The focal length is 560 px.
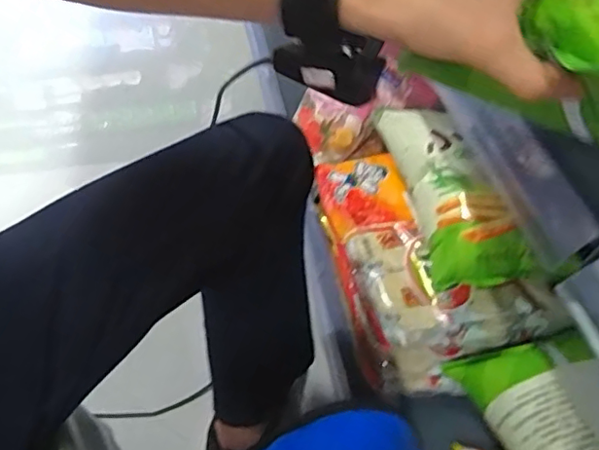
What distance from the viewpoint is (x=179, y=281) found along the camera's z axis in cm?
50.7

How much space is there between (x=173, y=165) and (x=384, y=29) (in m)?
0.260

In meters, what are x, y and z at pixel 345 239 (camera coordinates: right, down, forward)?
(0.054, 0.018, 0.753)

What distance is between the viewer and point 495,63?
30.7 cm

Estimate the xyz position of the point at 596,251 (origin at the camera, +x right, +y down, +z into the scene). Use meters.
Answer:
(0.171, 0.016, 0.374)

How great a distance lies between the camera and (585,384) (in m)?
0.596

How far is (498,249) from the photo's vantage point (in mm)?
628

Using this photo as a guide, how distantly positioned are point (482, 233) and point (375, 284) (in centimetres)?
13.1

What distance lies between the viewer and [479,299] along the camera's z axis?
0.692 meters

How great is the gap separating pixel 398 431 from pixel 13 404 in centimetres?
28.2

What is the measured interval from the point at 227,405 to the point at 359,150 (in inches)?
17.63

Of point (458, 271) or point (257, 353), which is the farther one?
point (257, 353)

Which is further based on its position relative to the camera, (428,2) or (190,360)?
(190,360)

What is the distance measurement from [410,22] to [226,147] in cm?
25.2

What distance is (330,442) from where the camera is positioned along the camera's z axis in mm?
427

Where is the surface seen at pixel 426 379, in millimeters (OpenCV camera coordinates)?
(141, 179, 698)

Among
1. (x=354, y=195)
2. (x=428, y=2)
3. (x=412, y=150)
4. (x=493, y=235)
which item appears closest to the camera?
(x=428, y=2)

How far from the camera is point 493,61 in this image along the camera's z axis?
30.7cm

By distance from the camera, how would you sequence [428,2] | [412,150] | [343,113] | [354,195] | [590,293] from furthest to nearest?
[343,113], [354,195], [412,150], [590,293], [428,2]

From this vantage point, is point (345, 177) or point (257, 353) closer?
point (257, 353)

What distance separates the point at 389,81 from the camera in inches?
35.68

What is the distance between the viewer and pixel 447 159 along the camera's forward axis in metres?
0.677

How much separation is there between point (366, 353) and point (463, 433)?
0.137 meters
